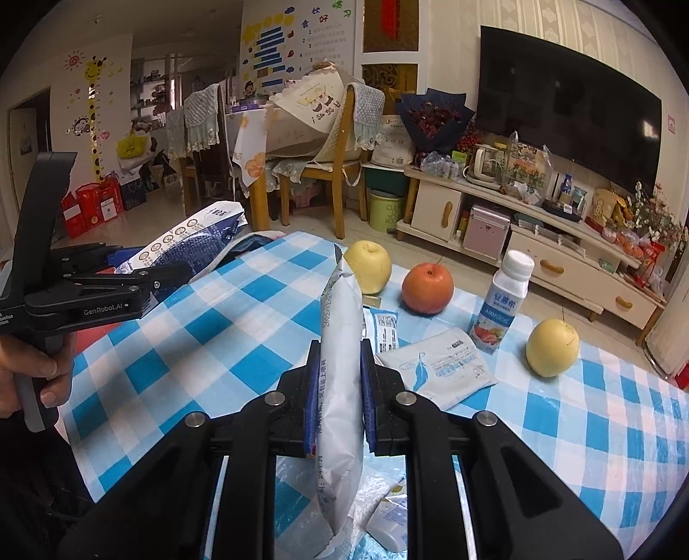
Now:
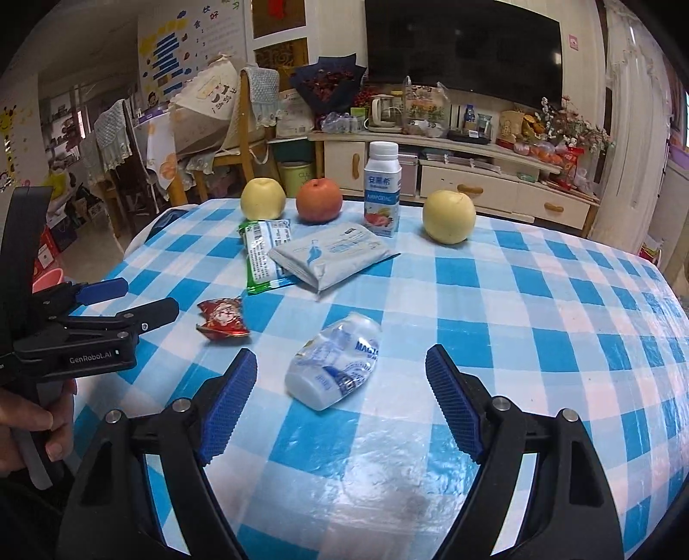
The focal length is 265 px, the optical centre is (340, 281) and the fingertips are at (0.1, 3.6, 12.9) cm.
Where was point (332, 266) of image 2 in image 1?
[437, 399]
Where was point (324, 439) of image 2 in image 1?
out of view
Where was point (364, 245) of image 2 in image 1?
[469, 370]
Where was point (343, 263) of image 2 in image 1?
[447, 397]
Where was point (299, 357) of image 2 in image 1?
[386, 503]
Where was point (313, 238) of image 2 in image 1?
[420, 349]
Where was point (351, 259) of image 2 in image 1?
[456, 391]
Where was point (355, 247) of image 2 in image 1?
[461, 372]
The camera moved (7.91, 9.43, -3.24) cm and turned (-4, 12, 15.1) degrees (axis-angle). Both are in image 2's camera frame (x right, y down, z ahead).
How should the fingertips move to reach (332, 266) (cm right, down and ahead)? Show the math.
In image 1: (437, 399)
Lens distortion: too large to triangulate
Depth by eye ≈ 28.6 cm
Right of the camera = (x − centre x) × depth ÷ focal length = (332 − 340) × 28.6 ÷ 265 = -0.9 cm
Down from the camera = (y − centre y) × depth ÷ focal length = (266 − 281) × 28.6 ÷ 265 = -1.6 cm
Offset = (right, down, depth) − fingertips = (-0.9, -1.6, 28.6) − (0.1, 3.6, 12.9) = (-1.0, -5.2, 15.7) cm
Between the fingers? no
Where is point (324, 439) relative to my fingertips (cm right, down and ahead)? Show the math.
In image 1: out of view, so can't triangulate
Depth by eye ≈ 16.8 cm
Right of the camera ≈ -1.2 cm
Down from the camera ≈ 11.5 cm
Offset = (right, down, depth) − fingertips = (-1.2, 11.5, 16.8) − (0.1, 3.6, 12.9) = (-1.3, 7.9, 3.9) cm
Between the fingers? no
